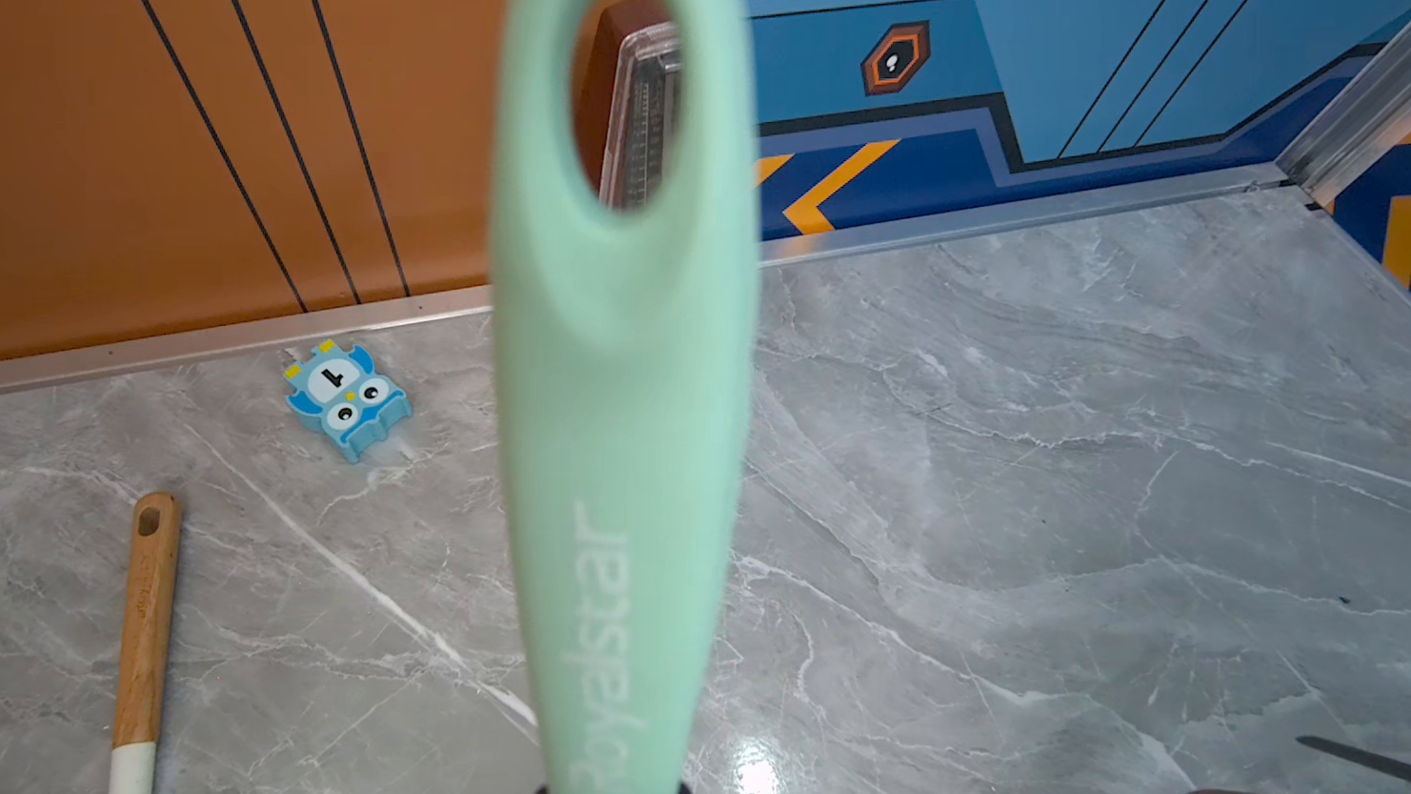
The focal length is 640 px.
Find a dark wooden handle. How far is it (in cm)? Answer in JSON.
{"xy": [154, 515], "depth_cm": 34.8}
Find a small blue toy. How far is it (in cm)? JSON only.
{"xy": [352, 403], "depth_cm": 38.0}
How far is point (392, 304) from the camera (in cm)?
45.0
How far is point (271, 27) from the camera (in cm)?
31.2
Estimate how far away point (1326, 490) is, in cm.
39.7
